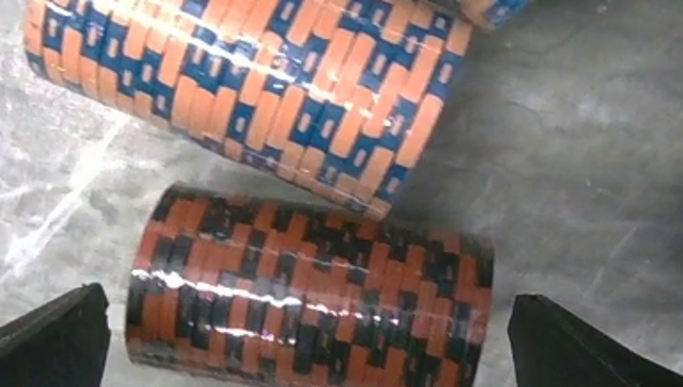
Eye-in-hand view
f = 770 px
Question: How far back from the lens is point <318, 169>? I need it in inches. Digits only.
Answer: 5.1

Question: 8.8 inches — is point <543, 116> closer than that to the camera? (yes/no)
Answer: Yes

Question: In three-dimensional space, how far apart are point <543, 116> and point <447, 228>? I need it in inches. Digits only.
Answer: 1.3

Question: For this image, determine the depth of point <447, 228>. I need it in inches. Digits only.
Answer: 6.7

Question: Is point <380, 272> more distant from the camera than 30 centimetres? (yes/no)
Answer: No

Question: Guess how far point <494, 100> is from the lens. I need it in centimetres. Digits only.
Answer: 15.9

